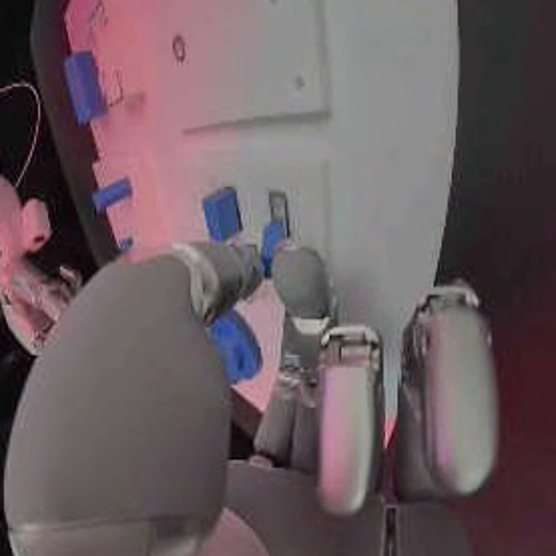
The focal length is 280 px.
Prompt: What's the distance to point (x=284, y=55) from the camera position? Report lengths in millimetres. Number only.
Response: 102

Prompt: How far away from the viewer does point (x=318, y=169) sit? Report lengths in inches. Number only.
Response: 4.7

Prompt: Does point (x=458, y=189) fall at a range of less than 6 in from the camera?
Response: yep

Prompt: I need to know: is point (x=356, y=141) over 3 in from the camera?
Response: yep

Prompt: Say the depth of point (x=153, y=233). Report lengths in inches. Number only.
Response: 9.9

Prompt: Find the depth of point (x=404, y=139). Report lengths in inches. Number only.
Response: 3.7

